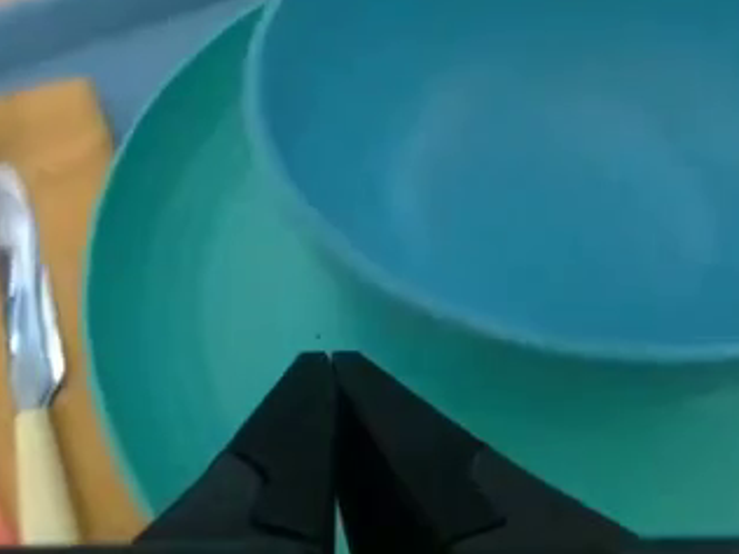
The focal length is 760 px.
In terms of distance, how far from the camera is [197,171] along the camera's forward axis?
241 mm

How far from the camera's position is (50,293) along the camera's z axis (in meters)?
0.228

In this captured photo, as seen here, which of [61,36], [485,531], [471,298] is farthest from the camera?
[61,36]

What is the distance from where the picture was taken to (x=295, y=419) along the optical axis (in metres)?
0.083

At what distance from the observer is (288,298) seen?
0.728 ft

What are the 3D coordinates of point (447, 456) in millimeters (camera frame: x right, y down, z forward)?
(7, 17, 75)

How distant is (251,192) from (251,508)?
18.7cm

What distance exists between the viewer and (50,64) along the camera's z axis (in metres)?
0.298

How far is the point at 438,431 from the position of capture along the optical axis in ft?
0.267

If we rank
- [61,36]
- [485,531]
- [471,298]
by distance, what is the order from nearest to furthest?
[485,531], [471,298], [61,36]

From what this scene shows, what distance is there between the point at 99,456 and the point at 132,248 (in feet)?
0.201

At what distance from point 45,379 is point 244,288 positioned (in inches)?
2.54

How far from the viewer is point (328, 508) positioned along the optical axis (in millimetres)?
68

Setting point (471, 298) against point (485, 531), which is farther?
point (471, 298)

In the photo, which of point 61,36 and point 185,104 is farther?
point 61,36

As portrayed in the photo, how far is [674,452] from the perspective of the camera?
19.9 cm

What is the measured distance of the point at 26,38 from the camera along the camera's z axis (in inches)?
11.52

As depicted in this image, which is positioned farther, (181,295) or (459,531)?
(181,295)

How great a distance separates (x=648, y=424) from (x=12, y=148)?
0.725 feet

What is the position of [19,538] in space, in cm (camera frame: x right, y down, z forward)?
(-9.2, 6.9, 19.0)

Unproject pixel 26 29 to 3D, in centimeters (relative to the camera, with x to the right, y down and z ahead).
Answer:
(-14.1, -10.3, 29.1)

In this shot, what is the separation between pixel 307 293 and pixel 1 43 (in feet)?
0.592

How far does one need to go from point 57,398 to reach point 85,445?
0.72 inches
